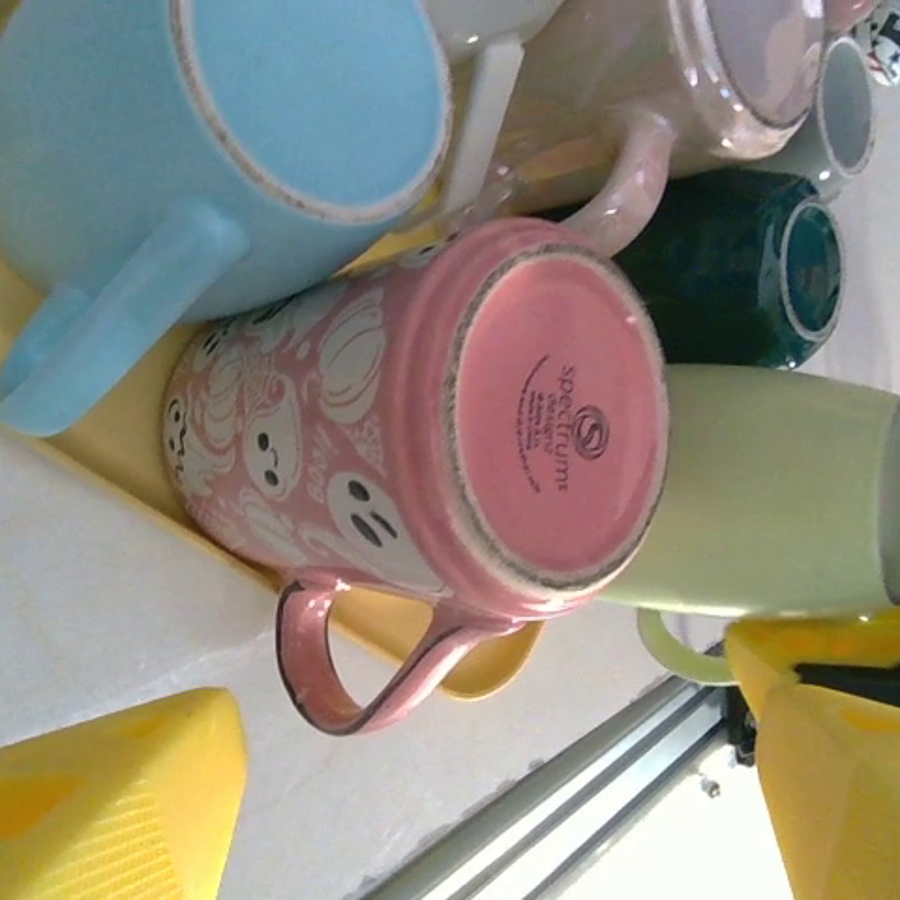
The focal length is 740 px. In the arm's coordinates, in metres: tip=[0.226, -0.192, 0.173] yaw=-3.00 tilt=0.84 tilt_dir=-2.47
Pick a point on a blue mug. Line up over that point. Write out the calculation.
Blue mug: at (207, 132)
Spot straight below the gripper: (116, 552)
Gap right in the image ≈ -0.013 m (measured parallel to the ground, though from here the point appears right of the landing spot)
Gap up in the image ≈ 0.085 m
Image right, in the arm's axes = (cos(yaw), sin(yaw)) = (cos(-3.00), sin(-3.00)) = (-0.990, -0.141)
Image up, in the arm's axes = (-sin(yaw), cos(yaw)) = (0.141, -0.990)
Move = gap right * image right + gap up * image up = -0.013 * (-0.990, -0.141) + 0.085 * (0.141, -0.990) = (0.025, -0.082) m
Goal = tip + move = (0.226, -0.192) + (0.025, -0.082) = (0.251, -0.274) m
Distance to move = sqrt(0.025^2 + (-0.082)^2) = 0.086 m
Lined up to begin with (within 0.02 m)? 0.086 >= 0.02, so no
